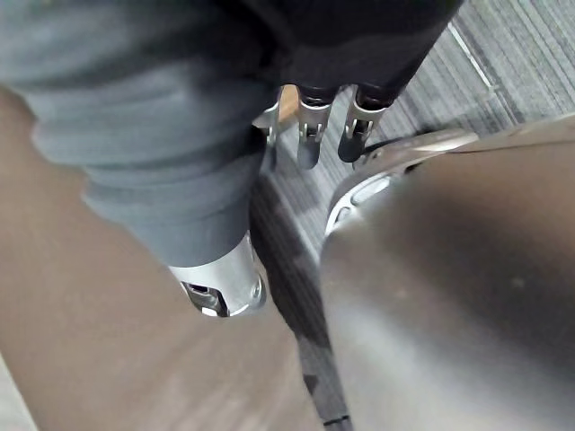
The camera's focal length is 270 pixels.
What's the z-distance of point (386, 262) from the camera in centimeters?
10.0
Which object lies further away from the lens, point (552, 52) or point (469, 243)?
point (552, 52)
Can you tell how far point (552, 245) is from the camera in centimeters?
6.3
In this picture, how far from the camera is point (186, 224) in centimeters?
7.1
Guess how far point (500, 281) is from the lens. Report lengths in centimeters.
6.7
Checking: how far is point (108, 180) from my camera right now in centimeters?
6.0
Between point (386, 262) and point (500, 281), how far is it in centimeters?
3.6
